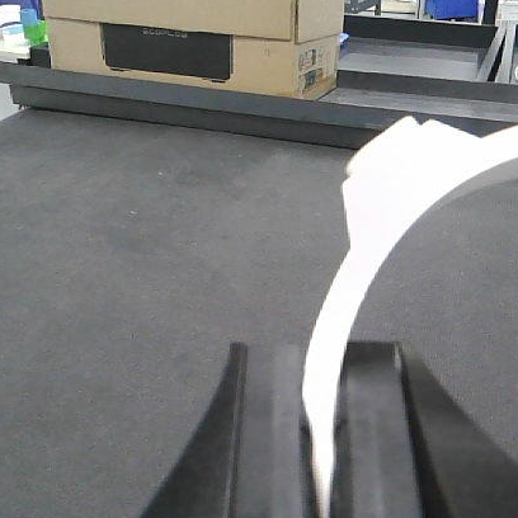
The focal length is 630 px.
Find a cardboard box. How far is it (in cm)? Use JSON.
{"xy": [137, 10], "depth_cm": 103.5}
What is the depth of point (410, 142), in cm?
13.7
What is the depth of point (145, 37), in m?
1.053
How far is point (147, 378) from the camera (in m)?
0.585
